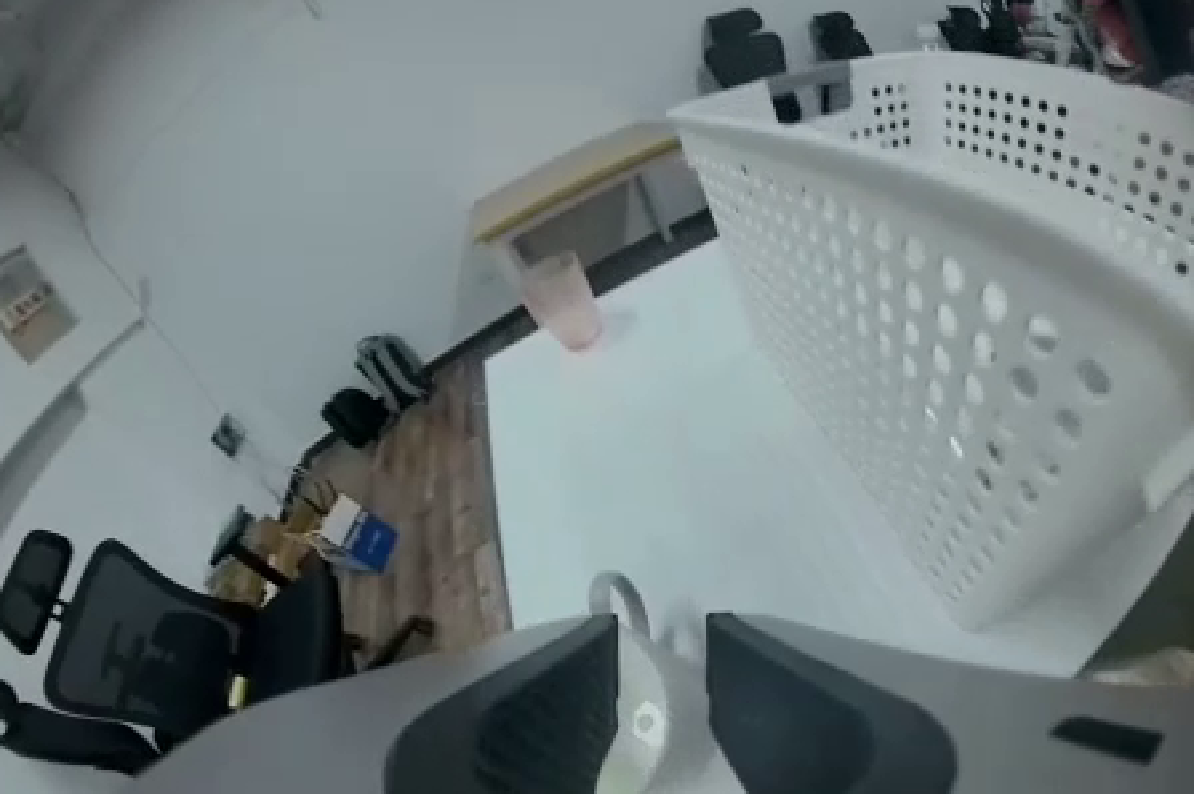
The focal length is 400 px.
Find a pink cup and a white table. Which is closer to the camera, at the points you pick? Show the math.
Pink cup: at (563, 299), depth ≈ 41.9 cm
White table: at (619, 462), depth ≈ 34.6 cm
Comparison: 34.6 < 41.9
Answer: white table
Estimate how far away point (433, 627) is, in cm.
117.1
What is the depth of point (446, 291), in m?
2.133
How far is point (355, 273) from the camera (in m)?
1.849
